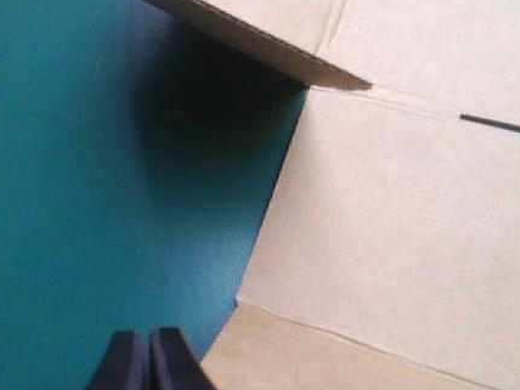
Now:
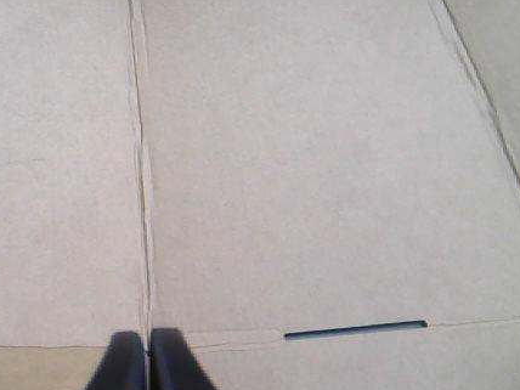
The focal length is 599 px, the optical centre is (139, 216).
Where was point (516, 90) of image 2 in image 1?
out of view
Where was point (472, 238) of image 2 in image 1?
out of view
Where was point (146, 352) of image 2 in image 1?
on the gripper
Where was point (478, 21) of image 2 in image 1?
out of view
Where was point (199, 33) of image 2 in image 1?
out of view
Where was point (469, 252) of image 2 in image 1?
out of view
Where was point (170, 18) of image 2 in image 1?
out of view
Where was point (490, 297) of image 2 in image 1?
out of view
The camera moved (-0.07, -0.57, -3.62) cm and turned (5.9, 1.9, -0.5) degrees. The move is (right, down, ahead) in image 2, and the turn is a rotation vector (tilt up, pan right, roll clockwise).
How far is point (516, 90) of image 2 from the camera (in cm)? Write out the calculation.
Match in image 1: out of view, so can't triangulate
Estimated depth: about 29.2 cm
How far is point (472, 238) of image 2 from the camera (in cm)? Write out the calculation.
Match in image 1: out of view, so can't triangulate
Estimated depth: about 26.1 cm
